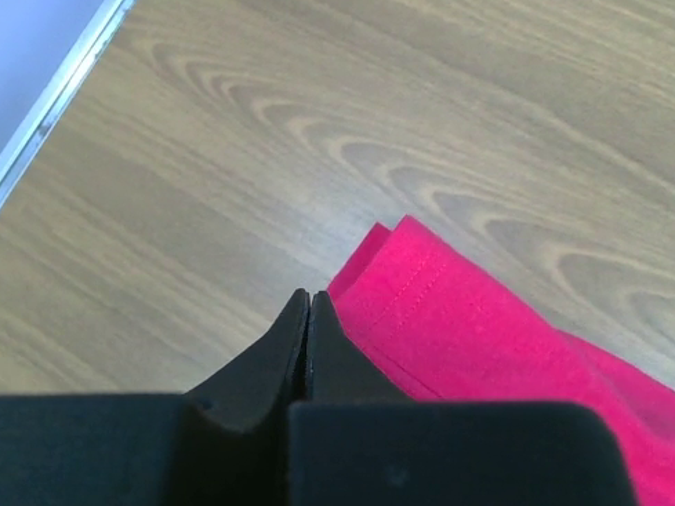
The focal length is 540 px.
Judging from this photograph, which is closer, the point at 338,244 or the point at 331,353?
the point at 331,353

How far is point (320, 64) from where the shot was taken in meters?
0.268

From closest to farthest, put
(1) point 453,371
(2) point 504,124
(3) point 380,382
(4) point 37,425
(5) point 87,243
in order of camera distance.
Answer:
(4) point 37,425
(3) point 380,382
(1) point 453,371
(2) point 504,124
(5) point 87,243

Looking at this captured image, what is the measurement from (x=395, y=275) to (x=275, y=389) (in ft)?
0.529

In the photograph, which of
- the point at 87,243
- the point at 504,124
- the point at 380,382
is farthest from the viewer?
the point at 87,243

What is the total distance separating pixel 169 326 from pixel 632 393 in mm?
208

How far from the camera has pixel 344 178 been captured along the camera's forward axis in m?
0.260

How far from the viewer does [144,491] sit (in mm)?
31

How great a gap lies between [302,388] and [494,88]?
0.213m

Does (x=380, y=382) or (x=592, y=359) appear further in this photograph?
(x=592, y=359)

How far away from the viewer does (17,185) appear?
282 mm

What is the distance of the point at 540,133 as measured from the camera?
0.250 metres

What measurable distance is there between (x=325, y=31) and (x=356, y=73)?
1.14 inches

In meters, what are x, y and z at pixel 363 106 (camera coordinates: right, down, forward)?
(0.013, -0.072, 0.263)

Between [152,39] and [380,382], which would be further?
[152,39]

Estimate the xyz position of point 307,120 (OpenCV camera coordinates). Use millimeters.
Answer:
(-15, -66, 266)

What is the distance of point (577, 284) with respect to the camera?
0.786 feet

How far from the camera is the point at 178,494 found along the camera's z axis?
0.037 m

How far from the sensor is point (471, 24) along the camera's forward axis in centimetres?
26.1

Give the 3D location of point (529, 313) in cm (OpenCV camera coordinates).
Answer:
(8.1, 2.5, 22.8)

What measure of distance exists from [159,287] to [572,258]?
194 mm

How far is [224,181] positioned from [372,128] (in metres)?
0.077

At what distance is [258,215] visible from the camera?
26.3cm
